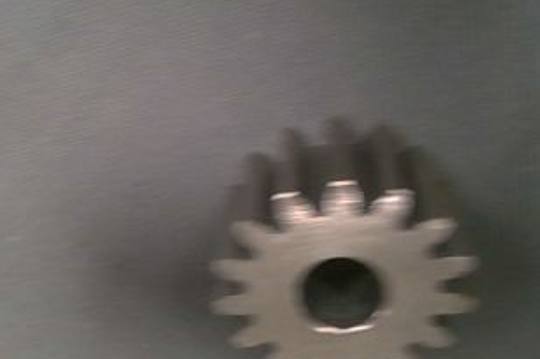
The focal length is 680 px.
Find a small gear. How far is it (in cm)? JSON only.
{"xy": [359, 224], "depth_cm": 10.6}
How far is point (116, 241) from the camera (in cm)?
14.3
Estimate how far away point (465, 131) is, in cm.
12.3
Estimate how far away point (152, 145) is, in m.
0.130
